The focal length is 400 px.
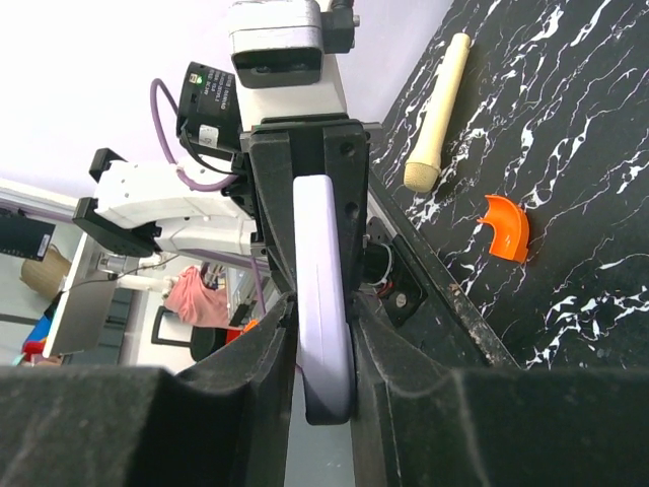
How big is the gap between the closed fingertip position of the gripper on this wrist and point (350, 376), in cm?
4.0

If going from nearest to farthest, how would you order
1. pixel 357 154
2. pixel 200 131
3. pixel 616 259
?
1. pixel 357 154
2. pixel 200 131
3. pixel 616 259

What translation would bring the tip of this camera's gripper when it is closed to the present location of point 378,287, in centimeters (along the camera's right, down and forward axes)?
(8.2, 4.0, 44.7)

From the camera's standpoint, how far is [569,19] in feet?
1.429

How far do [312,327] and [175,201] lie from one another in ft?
1.105

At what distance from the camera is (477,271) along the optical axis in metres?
0.456

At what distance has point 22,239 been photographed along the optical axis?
82.9cm

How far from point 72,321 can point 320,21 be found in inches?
37.32

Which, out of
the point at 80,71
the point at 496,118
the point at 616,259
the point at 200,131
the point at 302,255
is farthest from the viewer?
the point at 80,71

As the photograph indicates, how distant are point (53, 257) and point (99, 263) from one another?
2.443m

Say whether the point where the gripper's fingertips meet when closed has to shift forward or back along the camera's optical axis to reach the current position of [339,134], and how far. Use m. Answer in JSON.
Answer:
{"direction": "forward", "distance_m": 0.056}

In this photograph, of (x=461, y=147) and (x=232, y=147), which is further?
(x=461, y=147)

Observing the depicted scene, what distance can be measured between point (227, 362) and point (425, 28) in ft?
2.456

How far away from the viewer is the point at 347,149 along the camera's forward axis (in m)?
0.208

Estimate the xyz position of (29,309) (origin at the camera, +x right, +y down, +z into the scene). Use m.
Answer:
(-2.039, 0.431, 2.714)

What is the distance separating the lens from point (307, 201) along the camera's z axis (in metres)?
0.134

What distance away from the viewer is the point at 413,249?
0.568 m

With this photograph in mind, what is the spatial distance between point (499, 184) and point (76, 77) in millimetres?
653

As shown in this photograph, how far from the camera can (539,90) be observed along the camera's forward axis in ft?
1.456

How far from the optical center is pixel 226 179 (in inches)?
14.46

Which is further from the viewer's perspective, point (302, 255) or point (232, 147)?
point (232, 147)

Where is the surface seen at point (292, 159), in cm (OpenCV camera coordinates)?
(-1.8, -4.7, 21.5)

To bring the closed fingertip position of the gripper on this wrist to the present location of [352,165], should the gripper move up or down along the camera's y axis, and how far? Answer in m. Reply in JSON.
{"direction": "up", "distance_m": 0.062}

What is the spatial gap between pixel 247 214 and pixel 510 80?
363 mm

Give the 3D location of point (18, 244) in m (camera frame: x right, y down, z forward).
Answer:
(-0.643, -0.007, 0.825)

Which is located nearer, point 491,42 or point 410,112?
point 491,42

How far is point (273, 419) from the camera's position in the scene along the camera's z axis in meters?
0.091
